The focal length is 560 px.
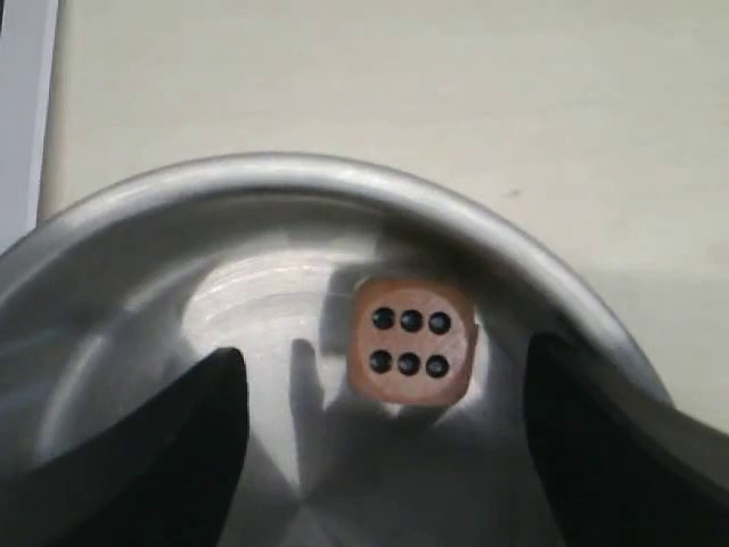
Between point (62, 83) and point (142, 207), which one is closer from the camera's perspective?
point (142, 207)

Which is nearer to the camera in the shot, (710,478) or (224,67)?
(710,478)

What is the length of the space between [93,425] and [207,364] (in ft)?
0.246

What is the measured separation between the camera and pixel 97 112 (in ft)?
0.551

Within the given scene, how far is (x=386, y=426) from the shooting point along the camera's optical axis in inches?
6.10

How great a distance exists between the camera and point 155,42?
16.8cm

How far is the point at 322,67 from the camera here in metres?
0.164

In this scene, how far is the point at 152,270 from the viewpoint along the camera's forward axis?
0.150 meters

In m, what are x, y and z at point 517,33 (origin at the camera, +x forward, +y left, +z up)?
(0.160, -0.044, 0.062)

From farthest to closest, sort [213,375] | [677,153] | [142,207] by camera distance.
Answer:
1. [677,153]
2. [142,207]
3. [213,375]

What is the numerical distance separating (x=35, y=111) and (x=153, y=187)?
74mm

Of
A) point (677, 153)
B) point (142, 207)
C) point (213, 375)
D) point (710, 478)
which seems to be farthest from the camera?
point (677, 153)

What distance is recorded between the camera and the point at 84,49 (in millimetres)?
169

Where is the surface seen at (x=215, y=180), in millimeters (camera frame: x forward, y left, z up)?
(122, 32, 15)

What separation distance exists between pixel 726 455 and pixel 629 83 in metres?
0.117

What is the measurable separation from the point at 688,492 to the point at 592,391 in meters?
0.028

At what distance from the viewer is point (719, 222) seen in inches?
6.04

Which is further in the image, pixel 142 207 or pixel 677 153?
pixel 677 153

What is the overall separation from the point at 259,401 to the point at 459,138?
93mm

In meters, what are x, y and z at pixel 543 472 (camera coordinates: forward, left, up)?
(0.112, -0.036, -0.044)

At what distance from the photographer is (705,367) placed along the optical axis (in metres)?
0.152

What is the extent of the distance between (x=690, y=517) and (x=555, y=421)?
0.042m

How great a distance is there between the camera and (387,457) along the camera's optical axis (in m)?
0.154
